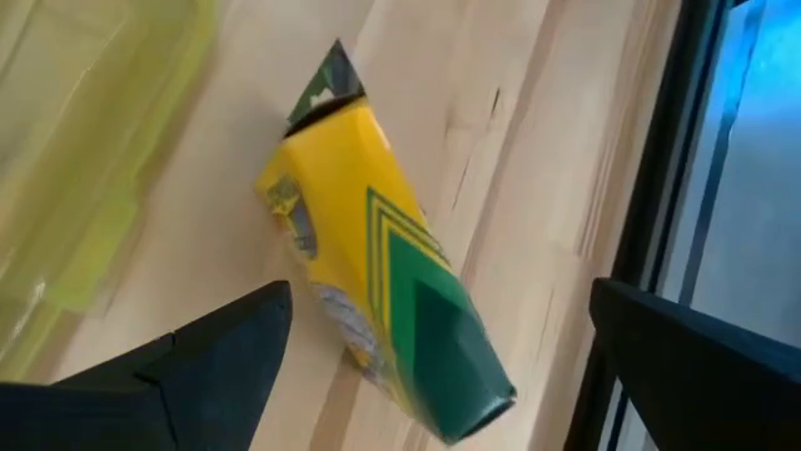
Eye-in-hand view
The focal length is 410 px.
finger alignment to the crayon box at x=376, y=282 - Left: 19 millimeters, up: 3 millimeters.
